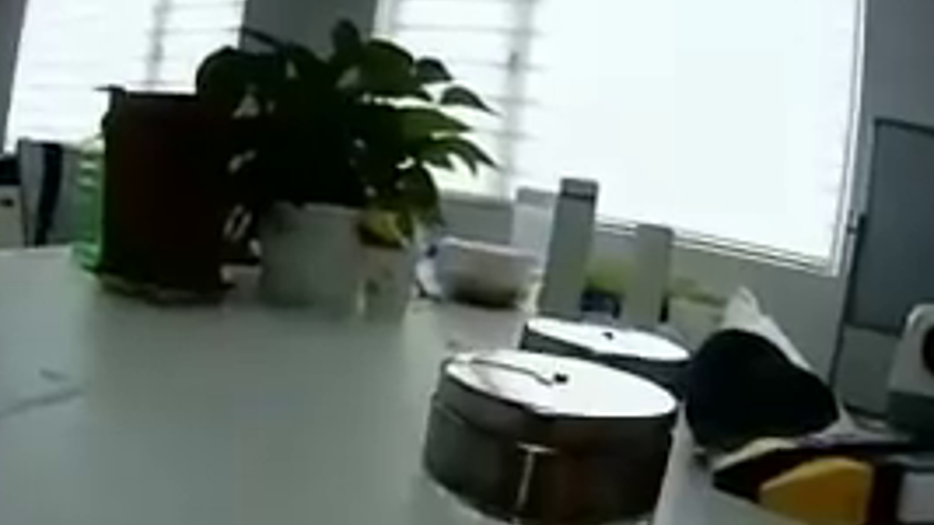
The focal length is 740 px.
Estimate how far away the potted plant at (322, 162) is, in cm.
93.3
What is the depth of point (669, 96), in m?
2.232
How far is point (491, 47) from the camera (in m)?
2.514
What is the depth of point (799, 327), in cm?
206.2
